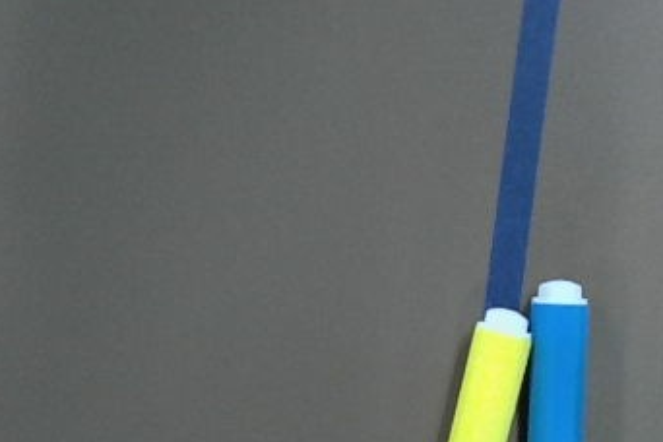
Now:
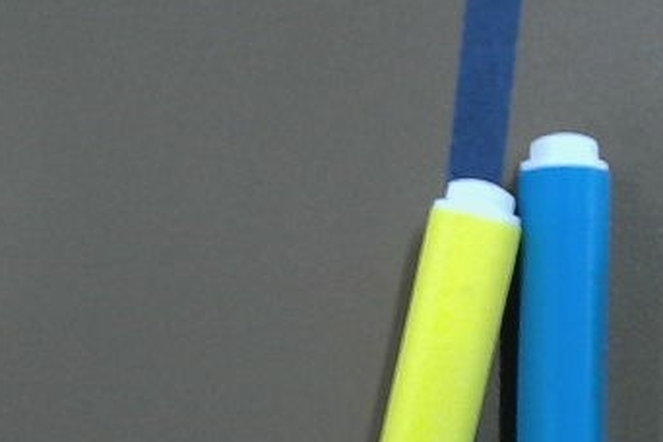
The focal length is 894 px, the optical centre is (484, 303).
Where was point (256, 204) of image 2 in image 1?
[359, 315]
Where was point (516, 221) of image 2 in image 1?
[529, 336]
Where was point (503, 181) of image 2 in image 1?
[520, 303]
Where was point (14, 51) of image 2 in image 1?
[203, 212]
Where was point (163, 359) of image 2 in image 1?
[297, 415]
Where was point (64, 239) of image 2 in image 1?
[234, 335]
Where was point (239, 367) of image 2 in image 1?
[346, 421]
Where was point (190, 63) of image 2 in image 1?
[318, 222]
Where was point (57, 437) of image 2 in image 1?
out of view
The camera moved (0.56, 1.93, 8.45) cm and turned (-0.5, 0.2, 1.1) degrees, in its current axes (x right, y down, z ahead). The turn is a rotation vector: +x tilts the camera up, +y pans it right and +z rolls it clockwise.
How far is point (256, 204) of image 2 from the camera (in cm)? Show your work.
In image 1: (359, 315)
Lens distortion: small
Without the rotation = (359, 315) rotated by (0.5, -0.2, -1.1) degrees = (356, 310)
Parallax in y = 310 - 204 = 106 px
Pixels from centre = 310 - 303 = 7 px
Depth = (focal length × move down - pixels from centre × move ahead) / parallax = (894 × 1.93 - 7 × 8.45) / 106 = (1725.42 - 59.15) / 106 = 1666.27 / 106 = 15.7 cm
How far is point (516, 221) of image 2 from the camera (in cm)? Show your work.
In image 1: (529, 336)
Lens distortion: small
Without the rotation = (529, 336) rotated by (0.5, -0.2, -1.1) degrees = (526, 327)
Parallax in y = 327 - 221 = 106 px
Pixels from centre = 327 - 303 = 24 px
Depth = (focal length × move down - pixels from centre × move ahead) / parallax = (894 × 1.93 - 24 × 8.45) / 106 = (1725.42 - 202.8) / 106 = 1522.62 / 106 = 14.4 cm
